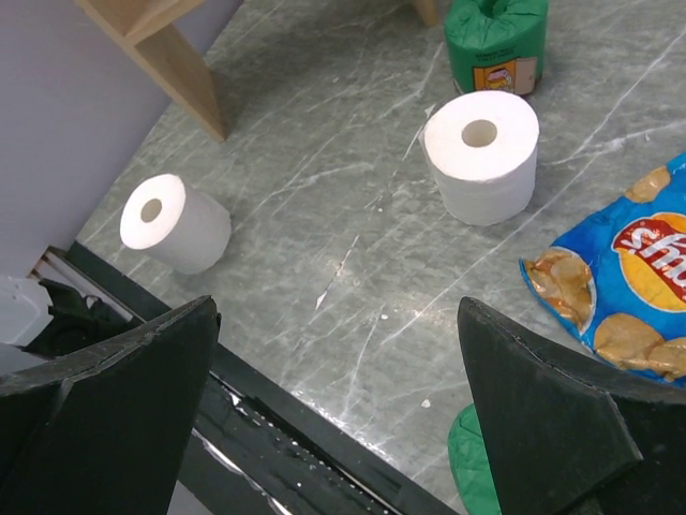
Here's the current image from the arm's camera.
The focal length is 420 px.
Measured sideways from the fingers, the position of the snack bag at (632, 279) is 27.1 centimeters right.
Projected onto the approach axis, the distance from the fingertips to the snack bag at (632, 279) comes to 15.7 centimeters.
